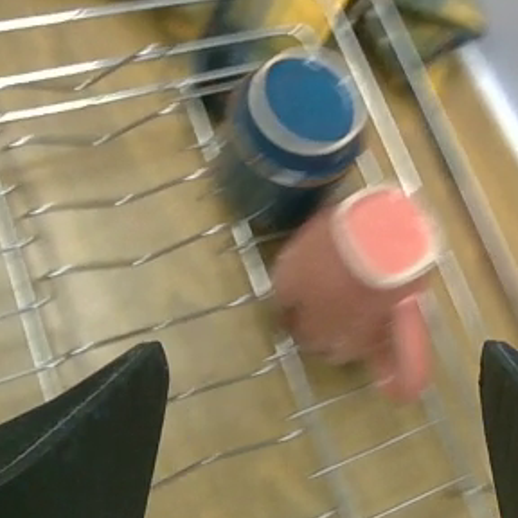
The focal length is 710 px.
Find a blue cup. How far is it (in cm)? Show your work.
Location: (295, 117)
Edge pixels: (238, 87), (336, 185)
Apparent span = sqrt((336 - 238)^2 + (185 - 87)^2) = 139 px
Physical span ≈ 6.1 cm
Distance = focal length * physical span / apparent span = 710 * 6.1 / 139 = 31.2 cm
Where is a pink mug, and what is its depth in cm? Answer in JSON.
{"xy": [351, 270], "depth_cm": 28.3}
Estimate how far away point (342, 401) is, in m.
0.38
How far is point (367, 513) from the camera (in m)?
0.36
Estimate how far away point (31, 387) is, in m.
0.34
